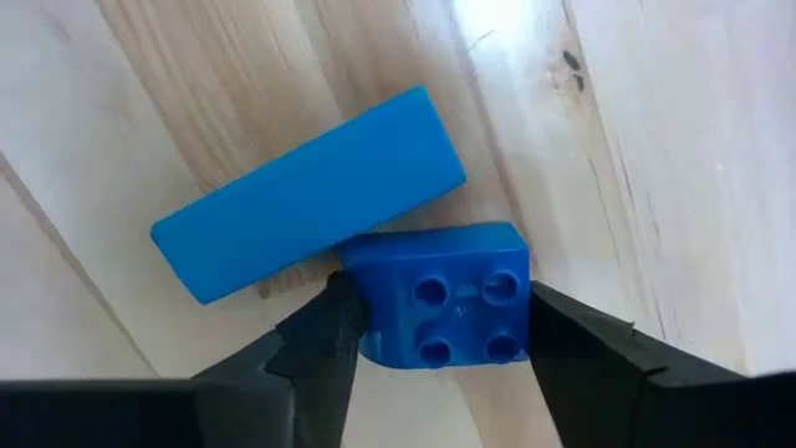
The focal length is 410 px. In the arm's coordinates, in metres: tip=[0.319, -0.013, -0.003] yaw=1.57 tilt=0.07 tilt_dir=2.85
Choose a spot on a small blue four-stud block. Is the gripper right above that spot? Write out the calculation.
Small blue four-stud block: at (442, 311)
Where the gripper would land: (443, 294)
Gap right in the picture ≈ -0.003 m
Gap up in the picture ≈ 0.004 m
Picture right, in the arm's axes = (cos(yaw), sin(yaw)) = (cos(1.57), sin(1.57)) = (0.001, 1.000)
Picture up, in the arm's axes = (-sin(yaw), cos(yaw)) = (-1.000, 0.001)
Move = gap right × picture right + gap up × picture up = -0.003 × (0.001, 1.000) + 0.004 × (-1.000, 0.001) = (-0.004, -0.003) m
Target = tip + move = (0.319, -0.013) + (-0.004, -0.003) = (0.315, -0.016) m
Length of the move = √((-0.004)² + (-0.003)²) = 0.005 m
Lined up (within 0.02 m)? 0.005 < 0.02, so yes
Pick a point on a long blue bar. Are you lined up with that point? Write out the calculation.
Long blue bar: at (305, 212)
Where the gripper would land: (443, 294)
Gap right in the picture ≈ -0.033 m
Gap up in the picture ≈ 0.027 m
Picture right, in the arm's axes = (cos(yaw), sin(yaw)) = (cos(1.57), sin(1.57)) = (0.001, 1.000)
Picture up, in the arm's axes = (-sin(yaw), cos(yaw)) = (-1.000, 0.001)
Move = gap right × picture right + gap up × picture up = -0.033 × (0.001, 1.000) + 0.027 × (-1.000, 0.001) = (-0.027, -0.033) m
Target = tip + move = (0.319, -0.013) + (-0.027, -0.033) = (0.292, -0.046) m
Length of the move = √((-0.027)² + (-0.033)²) = 0.043 m
Lined up (within 0.02 m)? 0.043 ≥ 0.02, so no
